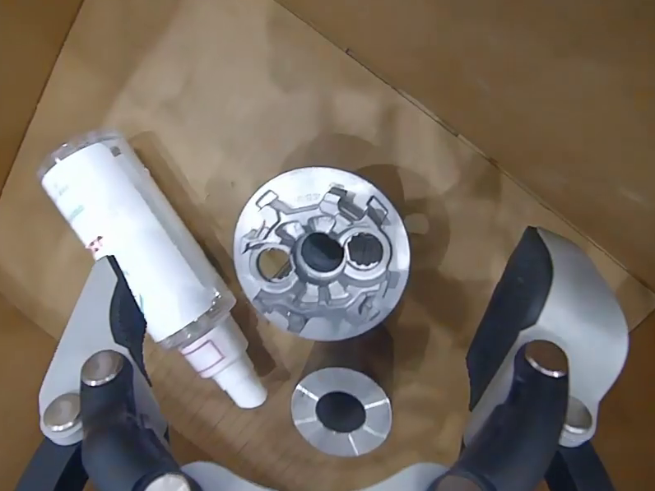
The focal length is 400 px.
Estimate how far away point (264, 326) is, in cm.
19.6
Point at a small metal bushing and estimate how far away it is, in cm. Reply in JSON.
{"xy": [341, 410], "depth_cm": 14.6}
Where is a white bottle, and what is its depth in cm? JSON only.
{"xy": [139, 251], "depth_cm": 15.7}
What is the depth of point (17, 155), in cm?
19.5
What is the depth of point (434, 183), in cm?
17.0
